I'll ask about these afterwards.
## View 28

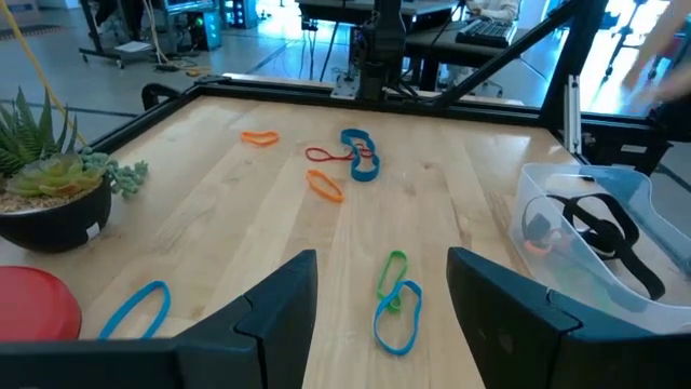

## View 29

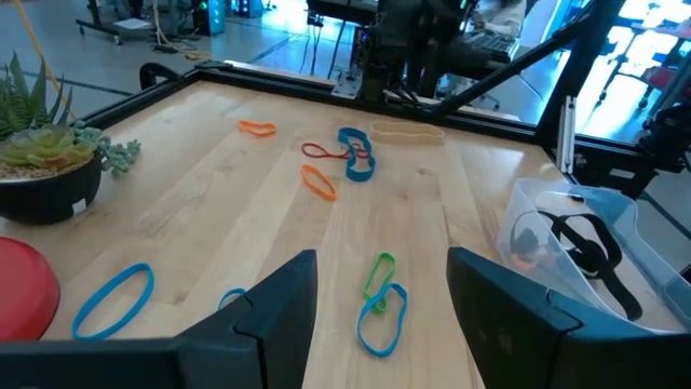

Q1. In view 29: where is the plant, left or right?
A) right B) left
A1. B

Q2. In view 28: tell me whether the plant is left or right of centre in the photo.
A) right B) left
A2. B

